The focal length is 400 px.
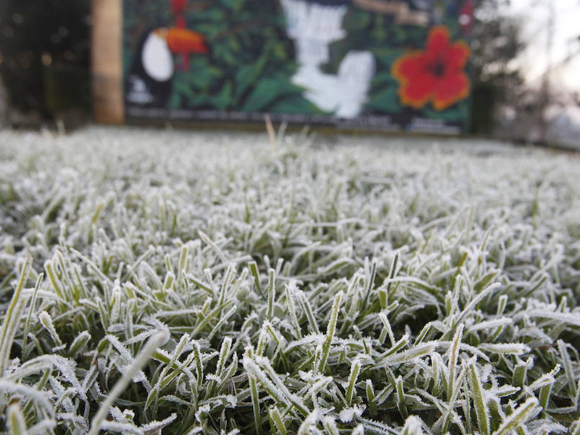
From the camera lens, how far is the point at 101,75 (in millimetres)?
8027

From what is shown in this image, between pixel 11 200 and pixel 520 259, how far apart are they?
201cm

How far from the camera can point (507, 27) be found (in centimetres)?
1102

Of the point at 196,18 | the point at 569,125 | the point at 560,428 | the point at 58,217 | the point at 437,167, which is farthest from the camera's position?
the point at 569,125

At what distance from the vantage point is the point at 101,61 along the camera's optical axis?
8.05 meters

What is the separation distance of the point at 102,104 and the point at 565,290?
864 cm

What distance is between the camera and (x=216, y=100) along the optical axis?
800 centimetres

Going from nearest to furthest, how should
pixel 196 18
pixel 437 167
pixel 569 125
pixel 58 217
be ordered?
pixel 58 217, pixel 437 167, pixel 196 18, pixel 569 125

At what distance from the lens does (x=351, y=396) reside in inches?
29.0

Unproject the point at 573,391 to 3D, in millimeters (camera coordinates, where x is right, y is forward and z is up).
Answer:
(610, 845, -373)

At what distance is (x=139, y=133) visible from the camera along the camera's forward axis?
6140mm

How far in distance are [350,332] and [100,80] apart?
342 inches

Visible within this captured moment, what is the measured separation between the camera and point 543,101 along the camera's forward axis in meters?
10.9

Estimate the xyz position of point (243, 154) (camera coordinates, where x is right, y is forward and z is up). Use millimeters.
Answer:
(-296, 2559, 404)

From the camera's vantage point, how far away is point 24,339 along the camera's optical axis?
0.81 metres

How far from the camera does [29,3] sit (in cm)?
805

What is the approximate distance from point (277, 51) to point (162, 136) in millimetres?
4162

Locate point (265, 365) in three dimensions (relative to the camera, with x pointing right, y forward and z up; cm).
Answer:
(-4, 67, -25)

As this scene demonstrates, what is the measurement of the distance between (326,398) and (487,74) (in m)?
12.1

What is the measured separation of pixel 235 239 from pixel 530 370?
34.0 inches

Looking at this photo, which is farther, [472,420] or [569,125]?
[569,125]

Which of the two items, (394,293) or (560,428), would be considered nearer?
(560,428)
